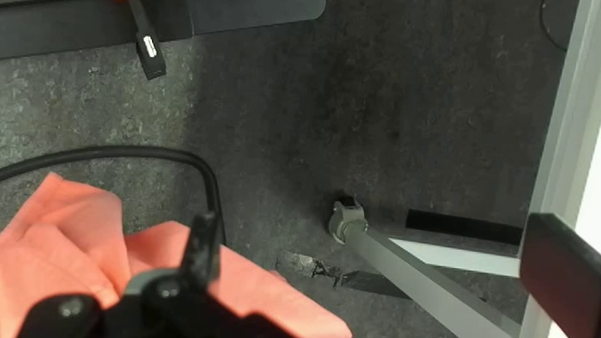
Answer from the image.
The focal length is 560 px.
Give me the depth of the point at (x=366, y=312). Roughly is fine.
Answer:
1.5 m
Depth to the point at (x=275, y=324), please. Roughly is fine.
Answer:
0.1 m
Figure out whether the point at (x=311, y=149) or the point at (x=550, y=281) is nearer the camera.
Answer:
The point at (x=550, y=281)
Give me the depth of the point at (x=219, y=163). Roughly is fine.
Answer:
1.3 m
